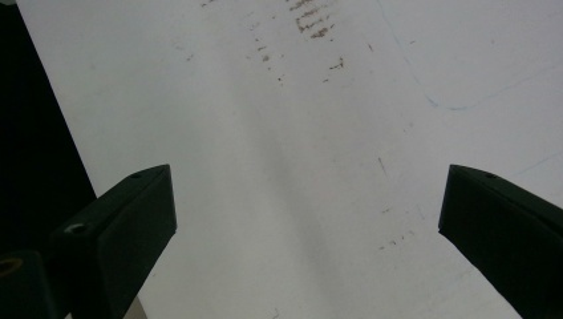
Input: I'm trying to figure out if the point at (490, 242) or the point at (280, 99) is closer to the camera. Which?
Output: point at (490, 242)
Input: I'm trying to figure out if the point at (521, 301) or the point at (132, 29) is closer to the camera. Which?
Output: point at (521, 301)
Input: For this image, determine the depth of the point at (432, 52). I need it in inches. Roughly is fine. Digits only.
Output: 10
